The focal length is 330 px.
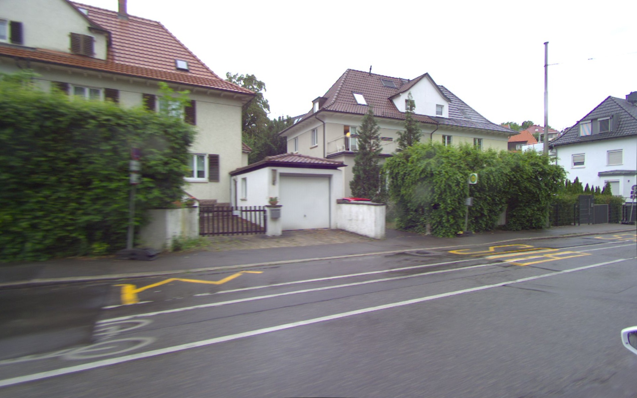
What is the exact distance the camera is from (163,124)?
8055 mm

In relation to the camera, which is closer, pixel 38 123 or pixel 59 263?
pixel 38 123

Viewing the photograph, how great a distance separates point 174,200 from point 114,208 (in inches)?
94.3

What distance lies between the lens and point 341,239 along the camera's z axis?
11524mm

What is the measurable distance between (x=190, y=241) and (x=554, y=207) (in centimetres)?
1975

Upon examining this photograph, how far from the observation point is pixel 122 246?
7.98m

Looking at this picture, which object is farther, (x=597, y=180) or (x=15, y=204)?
(x=597, y=180)

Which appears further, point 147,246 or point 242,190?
point 242,190

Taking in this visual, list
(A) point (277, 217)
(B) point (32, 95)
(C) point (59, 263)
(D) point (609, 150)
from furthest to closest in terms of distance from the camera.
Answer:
(D) point (609, 150), (A) point (277, 217), (C) point (59, 263), (B) point (32, 95)

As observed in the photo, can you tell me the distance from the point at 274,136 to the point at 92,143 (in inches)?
1017

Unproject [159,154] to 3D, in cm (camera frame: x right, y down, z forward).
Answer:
(-397, -111, 806)

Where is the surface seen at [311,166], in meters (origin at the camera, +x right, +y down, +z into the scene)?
(-0.41, -1.47, 14.18)

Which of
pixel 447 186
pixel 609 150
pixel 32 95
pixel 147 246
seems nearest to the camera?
pixel 32 95

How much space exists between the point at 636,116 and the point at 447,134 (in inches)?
756

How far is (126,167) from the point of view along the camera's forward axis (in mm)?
7698

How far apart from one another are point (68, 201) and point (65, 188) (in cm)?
27

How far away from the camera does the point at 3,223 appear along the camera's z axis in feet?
22.4

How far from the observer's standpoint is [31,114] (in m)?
6.71

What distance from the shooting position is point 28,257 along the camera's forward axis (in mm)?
6906

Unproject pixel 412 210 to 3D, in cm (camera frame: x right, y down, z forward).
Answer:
(400, 38, 1427)

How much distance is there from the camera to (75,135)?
7.20m

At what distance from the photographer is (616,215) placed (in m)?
23.5

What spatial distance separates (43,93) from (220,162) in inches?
470
